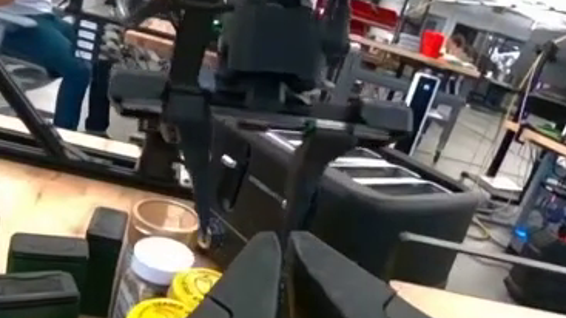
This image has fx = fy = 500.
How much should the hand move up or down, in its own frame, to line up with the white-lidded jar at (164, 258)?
Go 5.1 inches down.
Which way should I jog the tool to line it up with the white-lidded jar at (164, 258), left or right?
Easy: left.
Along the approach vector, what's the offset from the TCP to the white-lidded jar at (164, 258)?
About 8.8 inches.
